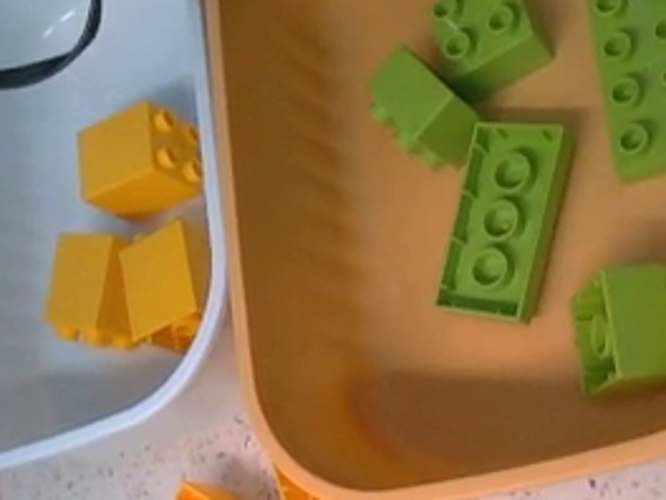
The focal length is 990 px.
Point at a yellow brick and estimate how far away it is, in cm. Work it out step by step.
Position in the image: (140, 157)
Opposite edges: (136, 107), (144, 216)
Size in pixels = sqrt((144 - 136)^2 + (216 - 107)^2) = 109 px
Actual size: about 4.4 cm
Distance = focal length * actual size / size in pixels = 990 * 4.4 / 109 = 40.0 cm
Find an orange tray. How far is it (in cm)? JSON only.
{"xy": [392, 402], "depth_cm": 34.0}
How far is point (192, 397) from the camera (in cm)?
33.1
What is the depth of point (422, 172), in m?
0.351
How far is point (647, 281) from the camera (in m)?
0.271
